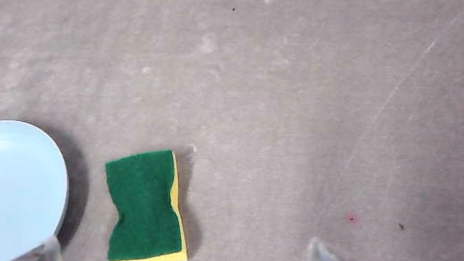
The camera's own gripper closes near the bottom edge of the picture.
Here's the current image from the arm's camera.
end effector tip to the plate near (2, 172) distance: 0.373 m.
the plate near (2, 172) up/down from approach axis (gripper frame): 0.088 m down.
